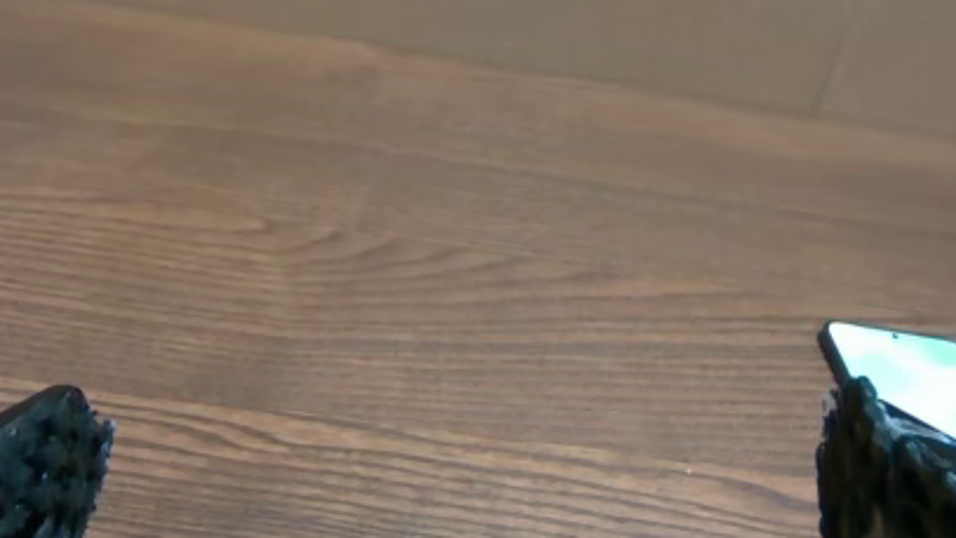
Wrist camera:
Estimate the distance from the fingertips to the phone seen at column 926, row 377. 0.352m.
